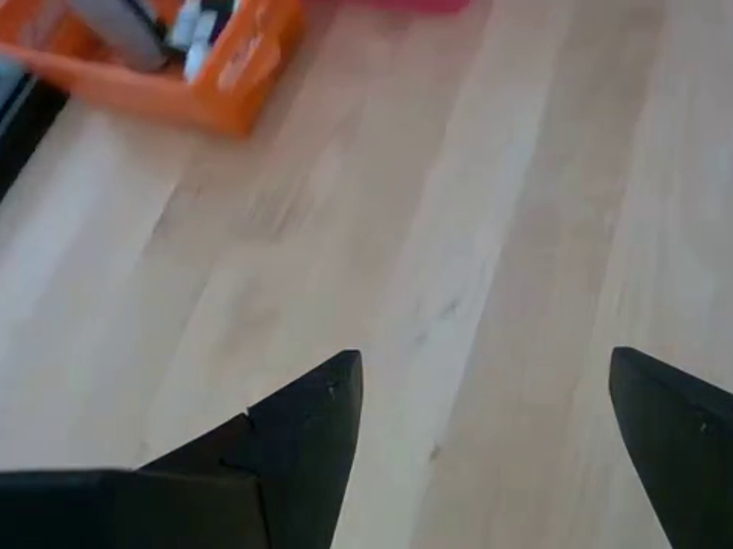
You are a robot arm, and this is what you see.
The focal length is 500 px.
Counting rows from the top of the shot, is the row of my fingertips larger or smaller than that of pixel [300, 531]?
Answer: smaller
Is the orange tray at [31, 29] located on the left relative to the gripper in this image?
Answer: yes
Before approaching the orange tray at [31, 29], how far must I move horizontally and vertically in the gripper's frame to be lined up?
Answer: left 24.2 cm and up 9.4 cm
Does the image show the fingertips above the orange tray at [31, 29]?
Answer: no
